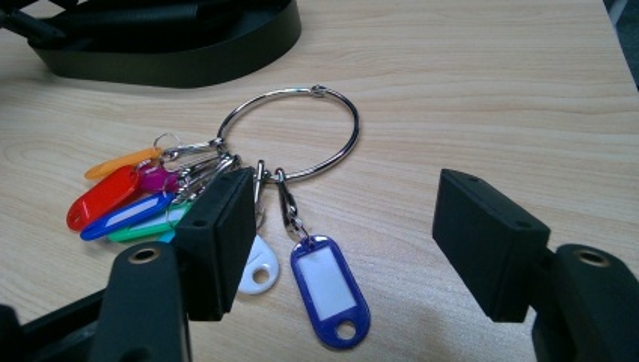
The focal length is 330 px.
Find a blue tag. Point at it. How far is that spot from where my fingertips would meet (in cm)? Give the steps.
Where the fingertips would meet: at (344, 200), depth ≈ 11.2 cm
Blue tag: at (336, 305), depth ≈ 12.2 cm
Forward = object depth − fingertip depth = 12.2 − 11.2 = 1.0 cm
Right of the fingertips ≈ -0.2 cm
Down from the fingertips ≈ 4.0 cm
Total distance = √(forward² + right² + down²) = √(1.0² + (-0.2)² + 4.0²) = 4.1 cm
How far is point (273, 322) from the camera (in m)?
0.12
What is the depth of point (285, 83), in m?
0.24
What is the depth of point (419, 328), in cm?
11.5
